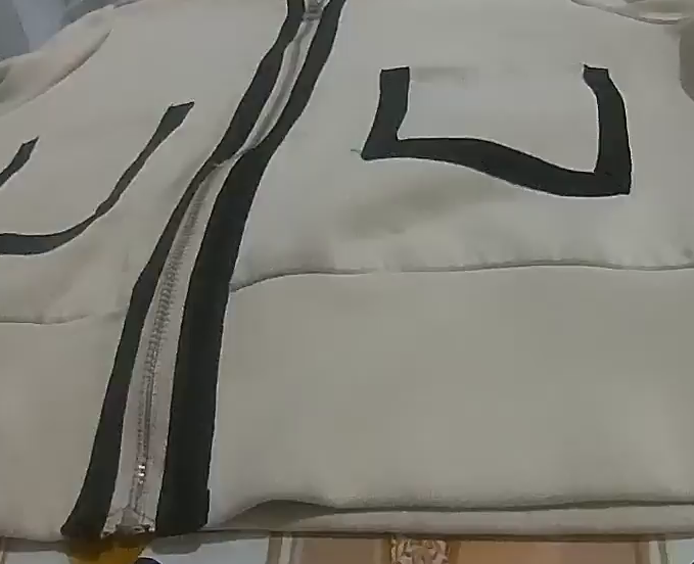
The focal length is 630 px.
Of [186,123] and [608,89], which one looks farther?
[186,123]

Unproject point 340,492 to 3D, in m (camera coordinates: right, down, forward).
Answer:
(-0.002, 0.055, 0.158)

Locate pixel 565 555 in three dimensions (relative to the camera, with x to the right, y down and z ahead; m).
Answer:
(0.055, 0.069, 0.142)

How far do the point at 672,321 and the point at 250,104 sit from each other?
9.97 inches

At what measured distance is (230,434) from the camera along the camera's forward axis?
176 mm

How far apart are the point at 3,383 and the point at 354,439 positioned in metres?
0.136

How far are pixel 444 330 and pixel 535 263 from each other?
46 mm

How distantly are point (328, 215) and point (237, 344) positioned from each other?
0.211ft

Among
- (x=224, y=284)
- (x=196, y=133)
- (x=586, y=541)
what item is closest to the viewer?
(x=586, y=541)

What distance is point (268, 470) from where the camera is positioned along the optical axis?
166 mm

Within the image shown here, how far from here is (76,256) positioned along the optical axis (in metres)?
0.262

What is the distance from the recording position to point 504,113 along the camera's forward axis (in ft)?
0.929

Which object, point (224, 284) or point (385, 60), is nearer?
point (224, 284)

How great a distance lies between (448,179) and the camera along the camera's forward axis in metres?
0.242

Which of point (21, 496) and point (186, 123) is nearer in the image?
point (21, 496)

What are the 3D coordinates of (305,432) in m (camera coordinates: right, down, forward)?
(-0.012, 0.042, 0.172)

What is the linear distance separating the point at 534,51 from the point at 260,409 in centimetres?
27.1

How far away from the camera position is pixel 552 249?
212mm

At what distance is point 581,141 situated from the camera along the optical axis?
258 millimetres

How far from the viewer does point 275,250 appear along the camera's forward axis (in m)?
0.226

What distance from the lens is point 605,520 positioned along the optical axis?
0.143 meters

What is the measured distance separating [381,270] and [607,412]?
89mm

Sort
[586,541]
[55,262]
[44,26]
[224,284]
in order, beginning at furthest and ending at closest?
[44,26] → [55,262] → [224,284] → [586,541]
